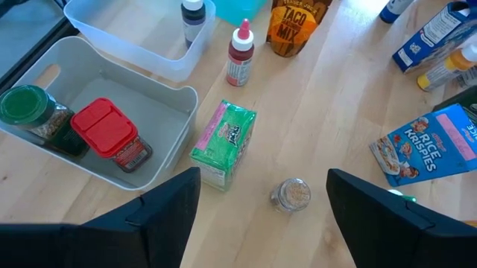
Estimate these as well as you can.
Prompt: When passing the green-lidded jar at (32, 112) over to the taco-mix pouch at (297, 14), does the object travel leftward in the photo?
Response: no

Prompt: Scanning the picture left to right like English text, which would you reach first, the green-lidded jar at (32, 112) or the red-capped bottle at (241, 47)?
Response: the green-lidded jar

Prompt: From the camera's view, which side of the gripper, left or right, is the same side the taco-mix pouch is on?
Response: right

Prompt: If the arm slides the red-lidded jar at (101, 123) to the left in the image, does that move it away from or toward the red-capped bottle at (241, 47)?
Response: away from

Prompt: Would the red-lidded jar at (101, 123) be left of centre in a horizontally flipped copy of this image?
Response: no

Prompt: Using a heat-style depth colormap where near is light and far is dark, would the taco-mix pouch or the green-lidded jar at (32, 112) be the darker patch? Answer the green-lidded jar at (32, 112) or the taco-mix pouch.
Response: the taco-mix pouch

